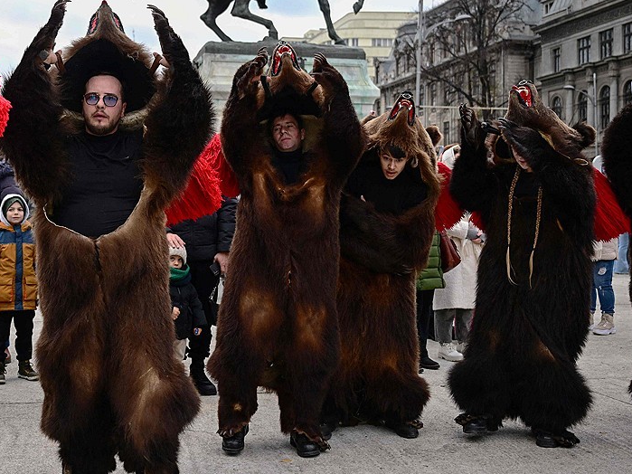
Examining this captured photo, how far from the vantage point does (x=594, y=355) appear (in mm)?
8842

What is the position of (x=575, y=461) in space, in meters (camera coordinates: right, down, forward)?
(1.38, 1.20, 4.96)

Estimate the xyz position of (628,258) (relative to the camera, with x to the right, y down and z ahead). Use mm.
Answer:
(1934, 127, 5736)

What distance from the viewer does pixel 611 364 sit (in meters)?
8.35

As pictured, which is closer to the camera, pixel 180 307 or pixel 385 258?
pixel 385 258

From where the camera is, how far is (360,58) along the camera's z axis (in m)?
15.3

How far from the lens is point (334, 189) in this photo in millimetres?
5213

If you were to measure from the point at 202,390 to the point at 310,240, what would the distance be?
8.38 ft

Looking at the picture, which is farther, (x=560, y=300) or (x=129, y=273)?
(x=560, y=300)

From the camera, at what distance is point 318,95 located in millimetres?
5040

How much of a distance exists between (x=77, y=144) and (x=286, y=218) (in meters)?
1.41

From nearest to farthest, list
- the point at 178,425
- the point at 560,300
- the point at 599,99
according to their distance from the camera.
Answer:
the point at 178,425 → the point at 560,300 → the point at 599,99

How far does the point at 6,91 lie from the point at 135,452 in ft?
5.56

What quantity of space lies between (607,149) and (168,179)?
305 cm

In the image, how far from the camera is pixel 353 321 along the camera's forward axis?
220 inches

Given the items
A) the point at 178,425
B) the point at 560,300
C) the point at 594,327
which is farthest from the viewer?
the point at 594,327

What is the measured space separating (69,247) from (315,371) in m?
1.72

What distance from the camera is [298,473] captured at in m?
4.65

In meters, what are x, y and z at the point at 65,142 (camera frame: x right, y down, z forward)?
(-1.18, -0.44, 4.05)

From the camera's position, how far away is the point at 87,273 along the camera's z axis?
12.8ft

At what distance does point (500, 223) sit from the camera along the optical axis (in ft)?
18.3

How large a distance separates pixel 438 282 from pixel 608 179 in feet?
8.87
